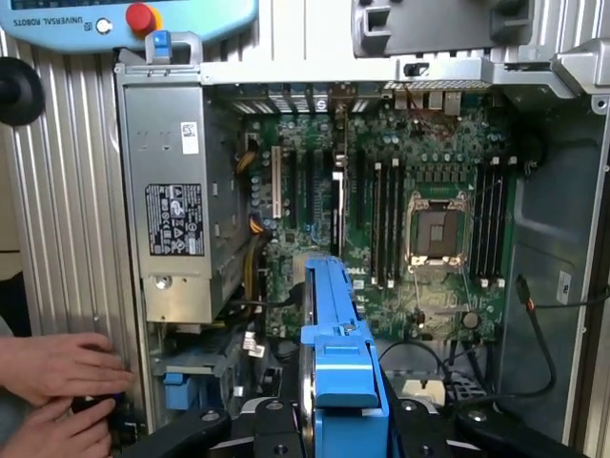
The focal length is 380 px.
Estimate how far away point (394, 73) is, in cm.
29.4
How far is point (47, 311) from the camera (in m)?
0.541
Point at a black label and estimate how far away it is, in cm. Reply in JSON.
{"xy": [174, 210], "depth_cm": 32.8}
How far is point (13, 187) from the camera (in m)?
0.511
